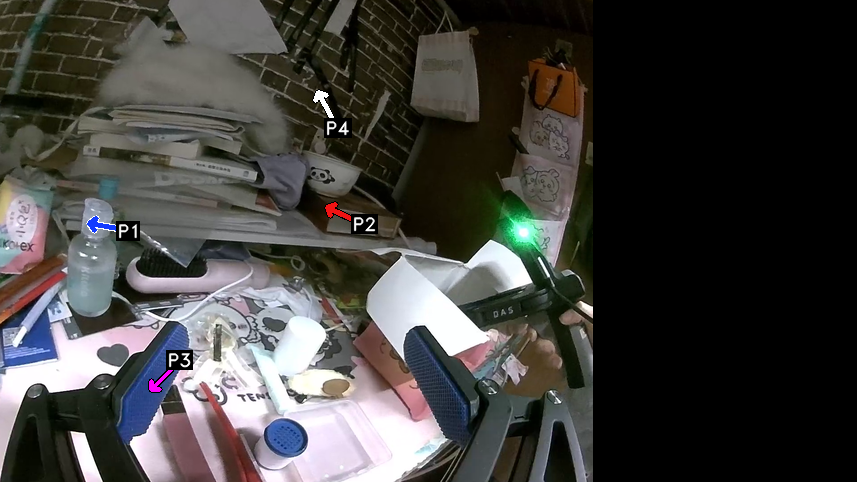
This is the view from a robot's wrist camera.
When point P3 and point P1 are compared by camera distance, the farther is point P1.
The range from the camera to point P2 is 43 centimeters.
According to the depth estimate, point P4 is 66 centimeters from the camera.
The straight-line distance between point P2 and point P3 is 39 centimeters.
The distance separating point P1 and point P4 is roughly 67 centimeters.
